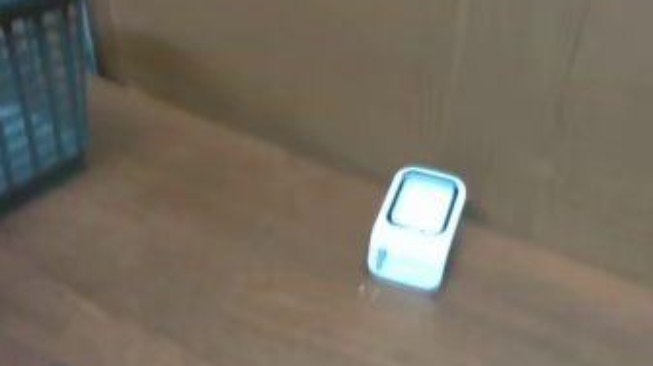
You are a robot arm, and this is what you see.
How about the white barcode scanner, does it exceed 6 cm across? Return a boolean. true
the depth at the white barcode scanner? Maybe 74.5 cm.
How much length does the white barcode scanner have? I'd say 14.1 cm.
